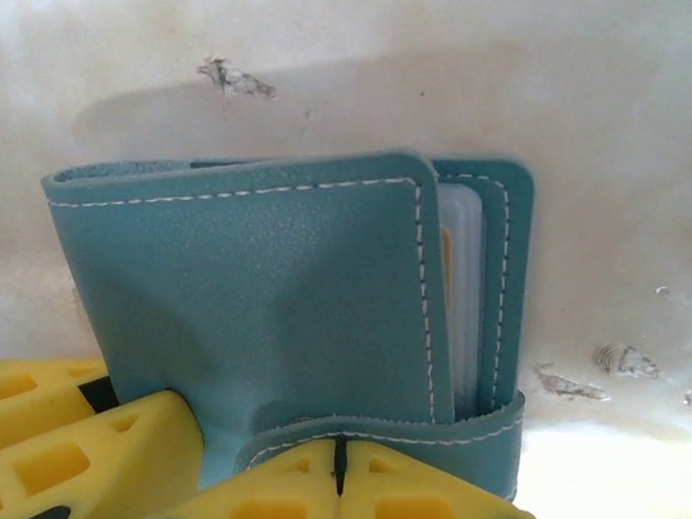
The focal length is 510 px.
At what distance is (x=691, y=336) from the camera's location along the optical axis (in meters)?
0.082

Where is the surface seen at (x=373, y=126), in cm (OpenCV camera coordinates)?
(0.4, -2.1, 8.1)

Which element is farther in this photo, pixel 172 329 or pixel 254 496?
pixel 172 329

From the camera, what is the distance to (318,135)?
0.084m

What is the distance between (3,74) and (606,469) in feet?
0.455

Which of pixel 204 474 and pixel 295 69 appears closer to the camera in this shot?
pixel 295 69

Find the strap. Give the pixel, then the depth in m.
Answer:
[377,431], 0.086 m

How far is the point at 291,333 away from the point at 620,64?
0.062 m

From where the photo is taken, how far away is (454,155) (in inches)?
3.10

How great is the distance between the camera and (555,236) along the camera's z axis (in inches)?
3.19

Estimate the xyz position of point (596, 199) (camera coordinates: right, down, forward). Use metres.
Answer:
(0.038, -0.009, 0.077)

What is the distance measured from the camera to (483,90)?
0.075 metres

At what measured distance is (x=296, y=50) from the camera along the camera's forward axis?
80 millimetres

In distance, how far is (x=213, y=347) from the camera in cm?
8.9

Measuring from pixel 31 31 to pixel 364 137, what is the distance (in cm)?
6.4

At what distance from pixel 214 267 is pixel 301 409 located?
0.031 meters

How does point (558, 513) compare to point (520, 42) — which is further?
point (558, 513)

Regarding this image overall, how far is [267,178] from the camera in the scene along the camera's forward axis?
7.2 centimetres
